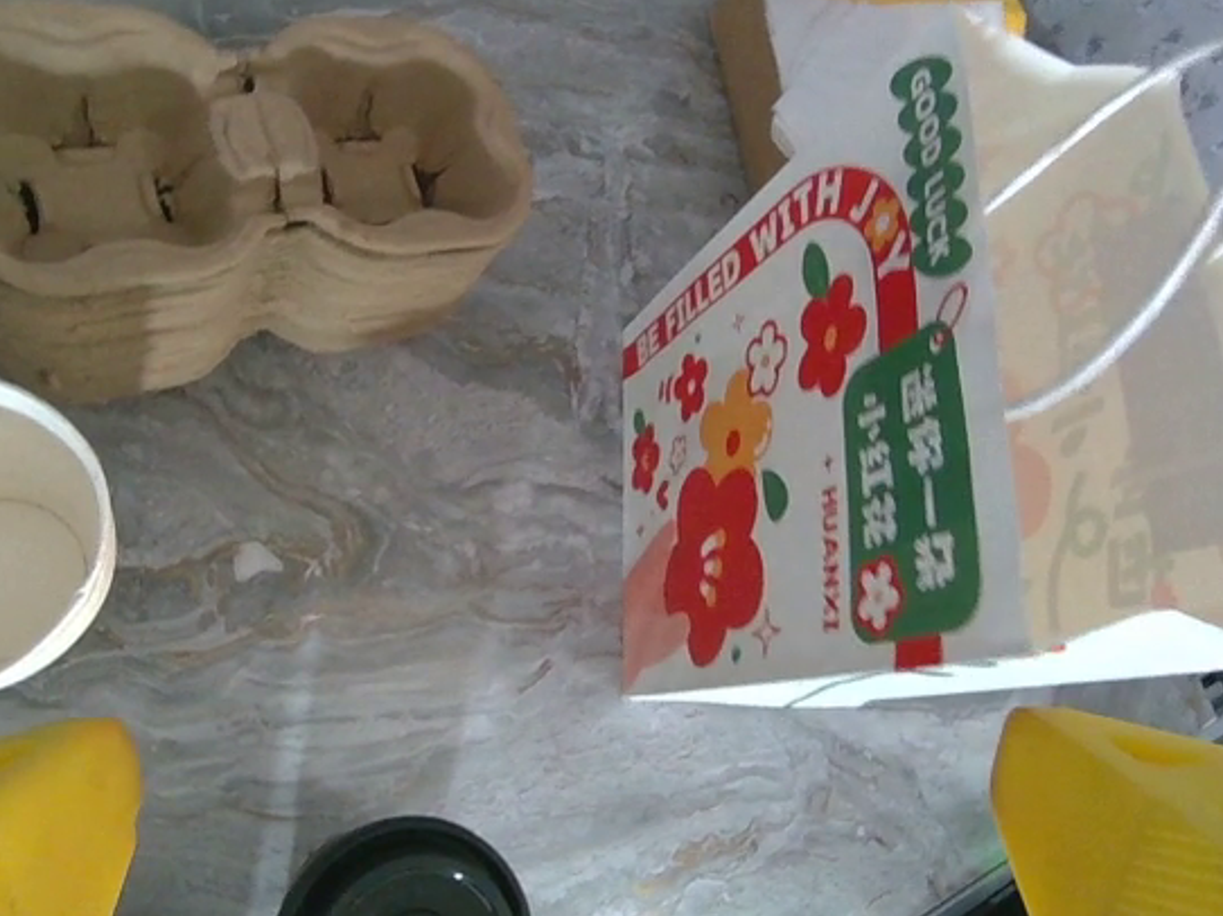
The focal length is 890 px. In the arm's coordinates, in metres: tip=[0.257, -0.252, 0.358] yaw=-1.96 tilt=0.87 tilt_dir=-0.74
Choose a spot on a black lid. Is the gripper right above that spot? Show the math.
Black lid: pixel (409, 892)
Spot straight below the gripper: (271, 761)
Offset right in the image: about 0.037 m
Offset up in the image: about -0.040 m
Image right, in the arm's axes = (cos(yaw), sin(yaw)) = (cos(-1.96), sin(-1.96)) = (-0.379, -0.925)
Image up, in the arm's axes = (-sin(yaw), cos(yaw)) = (0.925, -0.379)
Move = offset right * image right + offset up * image up = 0.037 * (-0.379, -0.925) + (-0.040) * (0.925, -0.379) = (-0.051, -0.019) m
Goal = tip + move = (0.257, -0.252) + (-0.051, -0.019) = (0.206, -0.271) m
Length of the move = sqrt((-0.051)^2 + (-0.019)^2) = 0.054 m
Lined up (within 0.02 m)? 0.054 >= 0.02, so no
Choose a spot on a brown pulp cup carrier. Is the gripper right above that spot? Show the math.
Brown pulp cup carrier: pixel (147, 197)
Spot straight below the gripper: (271, 761)
Offset right in the image: about -0.077 m
Offset up in the image: about 0.200 m
Image right, in the arm's axes = (cos(yaw), sin(yaw)) = (cos(-1.96), sin(-1.96)) = (-0.379, -0.925)
Image up, in the arm's axes = (-sin(yaw), cos(yaw)) = (0.925, -0.379)
Move = offset right * image right + offset up * image up = -0.077 * (-0.379, -0.925) + 0.200 * (0.925, -0.379) = (0.214, -0.005) m
Goal = tip + move = (0.257, -0.252) + (0.214, -0.005) = (0.471, -0.257) m
Length of the move = sqrt(0.214^2 + (-0.005)^2) = 0.214 m
Lined up (within 0.02 m)? 0.214 >= 0.02, so no
